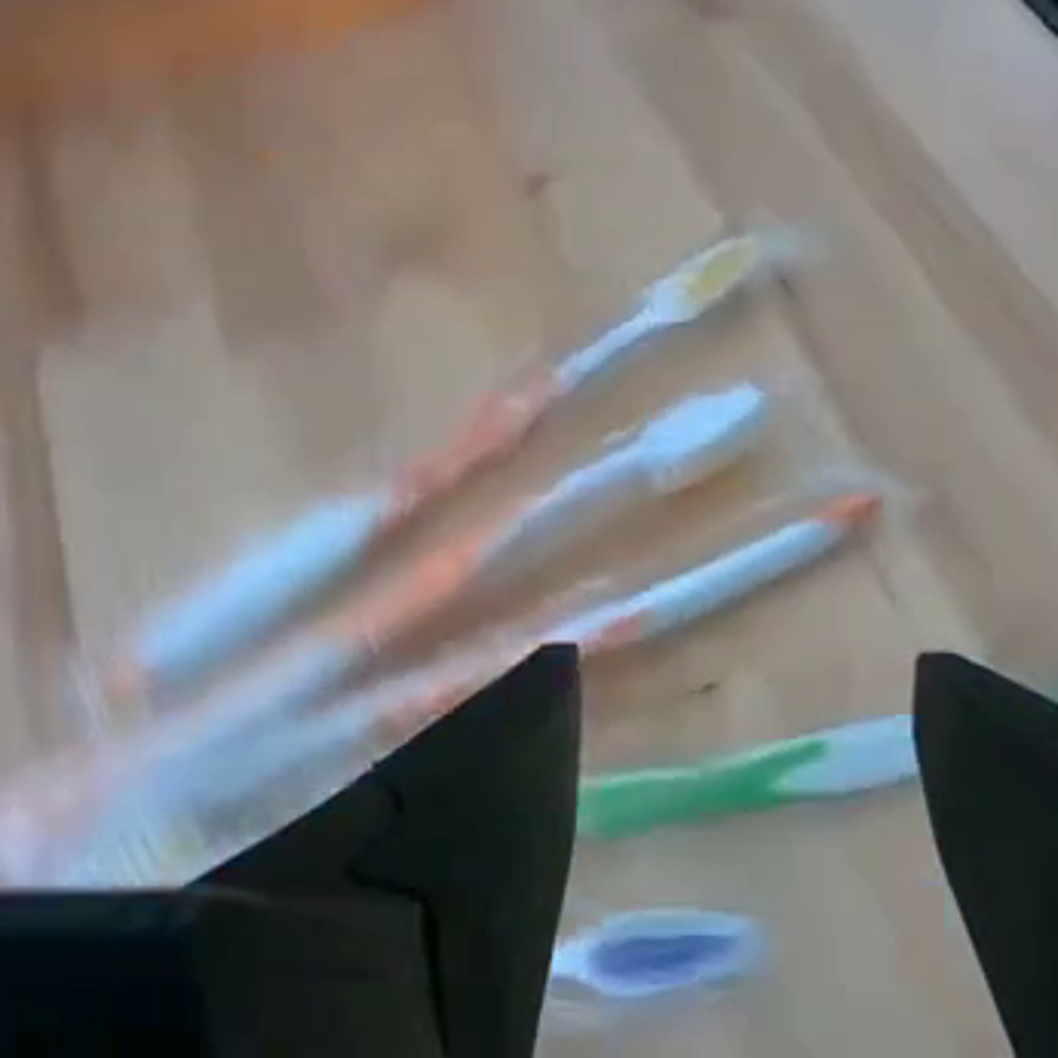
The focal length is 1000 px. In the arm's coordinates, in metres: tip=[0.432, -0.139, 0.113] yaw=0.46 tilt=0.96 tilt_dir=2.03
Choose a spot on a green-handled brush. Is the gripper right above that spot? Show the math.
Green-handled brush: at (743, 780)
Where the gripper would land: (710, 904)
Error right in the picture ≈ 0.007 m
Error up in the picture ≈ 0.022 m
Picture right, in the arm's axes = (cos(yaw), sin(yaw)) = (cos(0.46), sin(0.46)) = (0.896, 0.444)
Picture up, in the arm's axes = (-sin(yaw), cos(yaw)) = (-0.444, 0.896)
Move = error right · picture right + error up · picture up = 0.007 · (0.896, 0.444) + 0.022 · (-0.444, 0.896) = (-0.003, 0.023) m
Goal = tip + move = (0.432, -0.139) + (-0.003, 0.023) = (0.429, -0.116) m
Distance to move = √((-0.003)² + 0.023²) = 0.023 m
Lined up (within 0.02 m)? 0.023 ≥ 0.02, so no
